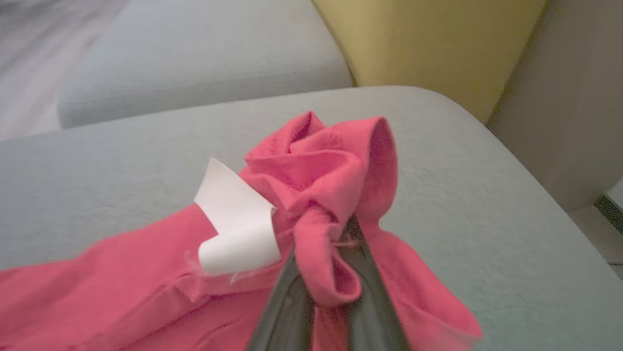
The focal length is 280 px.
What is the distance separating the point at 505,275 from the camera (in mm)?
195

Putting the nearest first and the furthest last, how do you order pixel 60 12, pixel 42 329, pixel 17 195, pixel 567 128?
pixel 42 329 → pixel 17 195 → pixel 567 128 → pixel 60 12

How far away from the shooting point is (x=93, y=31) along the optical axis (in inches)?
68.75

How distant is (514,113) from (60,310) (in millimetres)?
738

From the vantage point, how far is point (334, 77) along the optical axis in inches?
21.55

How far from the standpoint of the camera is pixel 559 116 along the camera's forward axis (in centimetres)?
46.6

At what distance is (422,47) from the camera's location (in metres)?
0.475

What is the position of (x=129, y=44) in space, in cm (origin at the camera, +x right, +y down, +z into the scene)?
(-35.8, -25.7, 57.1)

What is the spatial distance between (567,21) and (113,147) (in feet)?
2.244

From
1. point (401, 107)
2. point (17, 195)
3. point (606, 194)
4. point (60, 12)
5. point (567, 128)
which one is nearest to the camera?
point (17, 195)

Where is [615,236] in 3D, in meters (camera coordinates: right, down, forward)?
(0.800, 0.158, 0.641)

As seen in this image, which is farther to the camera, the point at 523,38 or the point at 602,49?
the point at 523,38

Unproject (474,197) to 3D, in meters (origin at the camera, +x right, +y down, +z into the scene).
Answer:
(0.153, 0.021, 0.249)

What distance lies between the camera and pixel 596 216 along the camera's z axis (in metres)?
0.686

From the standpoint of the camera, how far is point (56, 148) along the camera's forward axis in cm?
32.2

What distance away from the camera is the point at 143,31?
0.608m

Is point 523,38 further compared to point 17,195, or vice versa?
point 523,38

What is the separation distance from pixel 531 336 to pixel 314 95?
0.352m

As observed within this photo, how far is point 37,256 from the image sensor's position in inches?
8.47

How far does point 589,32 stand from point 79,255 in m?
0.686

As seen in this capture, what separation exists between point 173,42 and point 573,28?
0.702 m

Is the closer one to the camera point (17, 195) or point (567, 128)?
point (17, 195)

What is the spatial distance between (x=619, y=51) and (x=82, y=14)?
2813 millimetres
